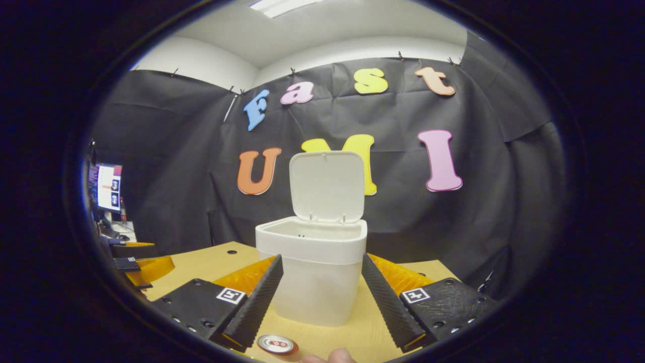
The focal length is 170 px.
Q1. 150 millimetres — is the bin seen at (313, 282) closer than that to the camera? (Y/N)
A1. N.

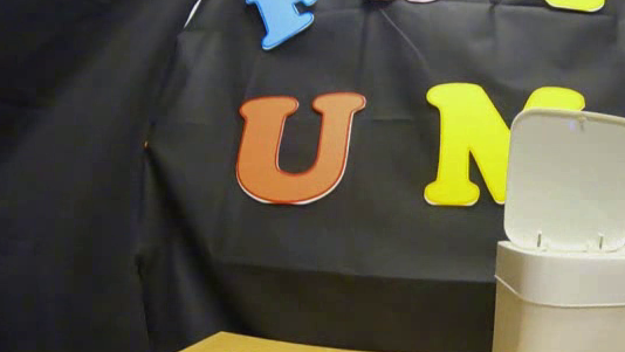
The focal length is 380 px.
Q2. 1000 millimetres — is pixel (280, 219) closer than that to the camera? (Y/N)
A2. Y.

